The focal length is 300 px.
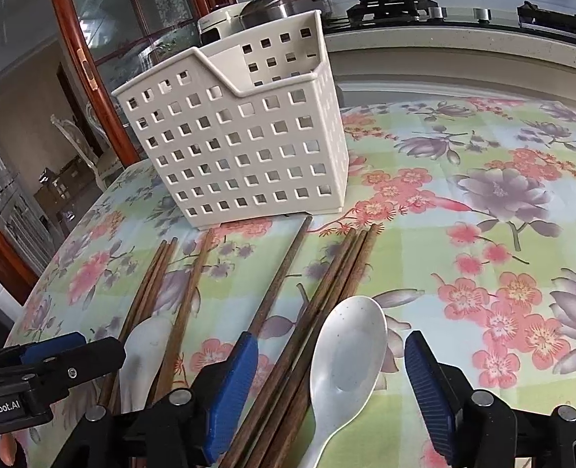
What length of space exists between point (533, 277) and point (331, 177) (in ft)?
0.49

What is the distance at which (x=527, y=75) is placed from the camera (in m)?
0.36

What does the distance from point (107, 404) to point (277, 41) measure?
0.981ft

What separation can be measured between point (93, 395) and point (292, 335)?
167 mm

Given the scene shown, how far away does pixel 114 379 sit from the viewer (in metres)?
0.18

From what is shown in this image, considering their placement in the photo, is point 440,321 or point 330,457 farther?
point 440,321

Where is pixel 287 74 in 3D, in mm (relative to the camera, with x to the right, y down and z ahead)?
(-4, -134, 233)

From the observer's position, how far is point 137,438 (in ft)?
0.20

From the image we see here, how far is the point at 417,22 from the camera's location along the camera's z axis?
543 millimetres

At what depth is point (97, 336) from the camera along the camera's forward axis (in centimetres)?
21.9

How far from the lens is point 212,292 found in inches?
8.32

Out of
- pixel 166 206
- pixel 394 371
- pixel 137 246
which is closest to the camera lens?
pixel 394 371

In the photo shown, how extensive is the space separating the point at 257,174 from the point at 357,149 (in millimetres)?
132

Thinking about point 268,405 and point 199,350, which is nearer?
point 268,405

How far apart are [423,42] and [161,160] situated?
1.659 ft

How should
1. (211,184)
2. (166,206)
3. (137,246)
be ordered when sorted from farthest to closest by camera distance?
1. (166,206)
2. (137,246)
3. (211,184)

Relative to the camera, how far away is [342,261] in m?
0.19

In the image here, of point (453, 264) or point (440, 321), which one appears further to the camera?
point (453, 264)

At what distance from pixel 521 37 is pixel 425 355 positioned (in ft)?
1.79

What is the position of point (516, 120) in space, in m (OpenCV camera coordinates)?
(0.269, -0.148, 0.276)

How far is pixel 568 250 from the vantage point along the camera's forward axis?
0.14 meters

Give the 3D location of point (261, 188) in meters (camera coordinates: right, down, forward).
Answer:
(-0.020, -0.034, 0.228)

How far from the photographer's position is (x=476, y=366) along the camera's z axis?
0.376 ft
